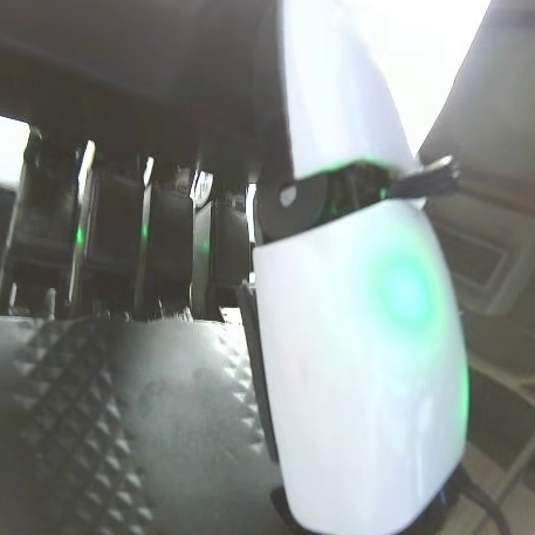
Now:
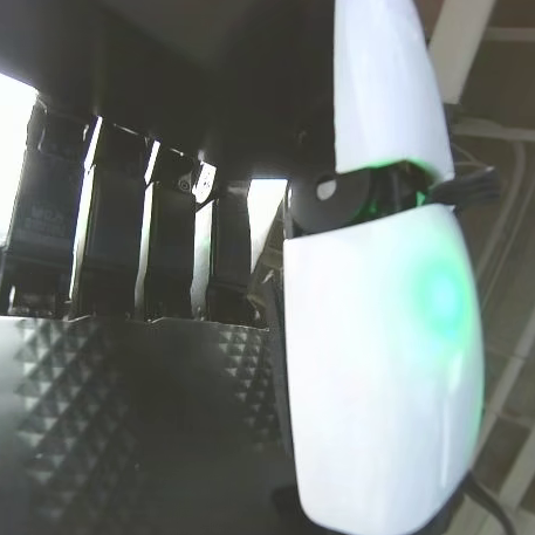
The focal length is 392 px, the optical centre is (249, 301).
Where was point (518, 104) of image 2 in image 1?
out of view
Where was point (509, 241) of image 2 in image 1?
out of view
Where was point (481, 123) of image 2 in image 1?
out of view
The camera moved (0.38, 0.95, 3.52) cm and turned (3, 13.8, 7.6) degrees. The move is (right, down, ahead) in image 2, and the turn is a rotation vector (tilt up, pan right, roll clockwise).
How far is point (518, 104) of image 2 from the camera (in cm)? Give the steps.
Same point in image 1: out of view, so can't triangulate
Depth by eye: about 183.5 cm
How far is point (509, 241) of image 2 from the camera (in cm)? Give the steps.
Same point in image 1: out of view, so can't triangulate
Depth by eye: about 200.0 cm
